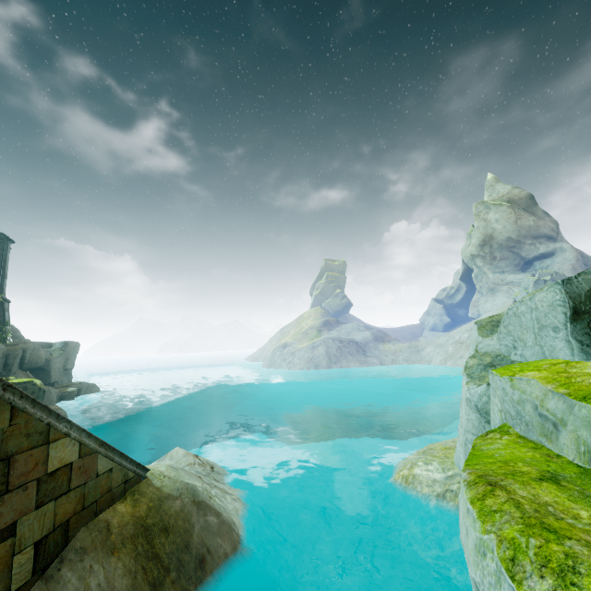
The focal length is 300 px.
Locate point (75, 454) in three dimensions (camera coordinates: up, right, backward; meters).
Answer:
(-2.36, -3.26, -4.37)

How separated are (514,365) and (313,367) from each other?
37968 mm

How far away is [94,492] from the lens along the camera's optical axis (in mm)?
4656

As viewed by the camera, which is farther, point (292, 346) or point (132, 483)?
point (292, 346)

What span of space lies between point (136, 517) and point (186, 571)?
1202mm

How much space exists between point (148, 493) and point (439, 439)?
41.6ft

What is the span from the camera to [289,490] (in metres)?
8.56

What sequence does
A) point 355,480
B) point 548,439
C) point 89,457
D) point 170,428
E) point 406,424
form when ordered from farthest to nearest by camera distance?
point 170,428 > point 406,424 > point 355,480 > point 89,457 > point 548,439

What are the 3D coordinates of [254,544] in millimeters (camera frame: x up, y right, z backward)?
(-5093, -841, -6047)

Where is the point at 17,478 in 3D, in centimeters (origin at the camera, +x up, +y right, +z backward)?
(-222, -337, -358)

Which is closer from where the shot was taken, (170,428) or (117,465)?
(117,465)

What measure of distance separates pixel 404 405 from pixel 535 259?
3539 centimetres

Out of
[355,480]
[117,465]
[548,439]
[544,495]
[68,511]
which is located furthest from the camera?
[355,480]

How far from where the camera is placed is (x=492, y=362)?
248 inches

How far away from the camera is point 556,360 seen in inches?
190

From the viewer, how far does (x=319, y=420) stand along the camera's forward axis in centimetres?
3231

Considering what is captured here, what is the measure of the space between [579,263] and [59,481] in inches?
2315

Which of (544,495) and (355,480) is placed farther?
(355,480)

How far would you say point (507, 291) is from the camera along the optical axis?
143 feet

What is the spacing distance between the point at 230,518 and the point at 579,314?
7.79 m

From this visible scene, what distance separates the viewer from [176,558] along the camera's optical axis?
16.0 ft

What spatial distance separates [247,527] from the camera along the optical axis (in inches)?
259

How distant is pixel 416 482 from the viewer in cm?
767
